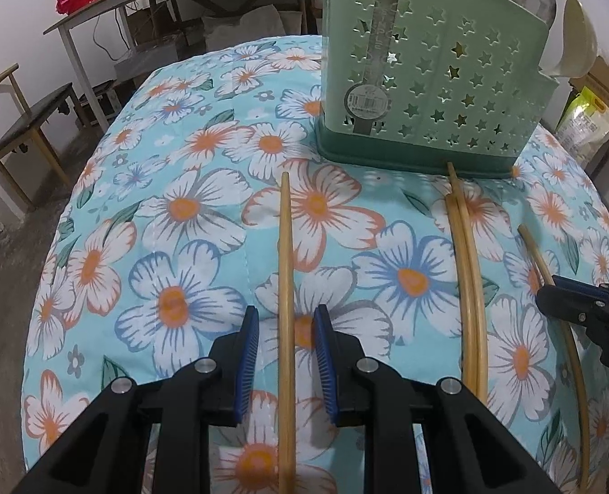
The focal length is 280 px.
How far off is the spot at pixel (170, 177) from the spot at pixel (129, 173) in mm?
55 millimeters
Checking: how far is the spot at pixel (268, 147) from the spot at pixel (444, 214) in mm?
124 millimeters
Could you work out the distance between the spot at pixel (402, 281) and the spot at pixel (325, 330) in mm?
55 millimeters
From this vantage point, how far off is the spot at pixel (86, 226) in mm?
158 millimeters
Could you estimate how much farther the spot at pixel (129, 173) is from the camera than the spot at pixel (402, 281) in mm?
54 millimeters
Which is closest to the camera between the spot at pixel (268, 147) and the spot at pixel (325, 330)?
the spot at pixel (325, 330)
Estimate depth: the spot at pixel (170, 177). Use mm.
168 millimeters
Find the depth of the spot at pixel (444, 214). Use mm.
159 millimeters
